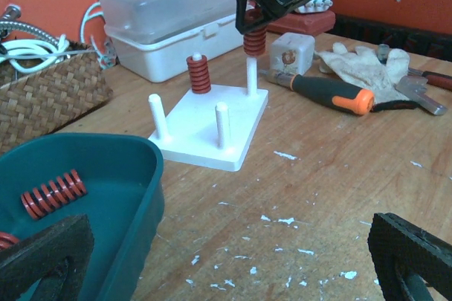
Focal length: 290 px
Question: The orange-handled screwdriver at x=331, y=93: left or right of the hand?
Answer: right

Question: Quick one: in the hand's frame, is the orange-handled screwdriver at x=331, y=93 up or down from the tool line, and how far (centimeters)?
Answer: down: 5.8 centimetres

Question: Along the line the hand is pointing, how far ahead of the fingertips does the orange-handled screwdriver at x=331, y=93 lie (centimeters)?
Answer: ~30.4 centimetres

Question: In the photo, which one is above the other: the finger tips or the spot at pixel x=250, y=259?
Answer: the finger tips

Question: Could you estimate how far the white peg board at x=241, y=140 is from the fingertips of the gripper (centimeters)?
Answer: ~24.9 centimetres

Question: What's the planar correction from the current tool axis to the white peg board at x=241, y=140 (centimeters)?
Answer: right: 1.3 centimetres and down: 9.2 centimetres

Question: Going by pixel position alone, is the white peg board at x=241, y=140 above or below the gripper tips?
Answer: above

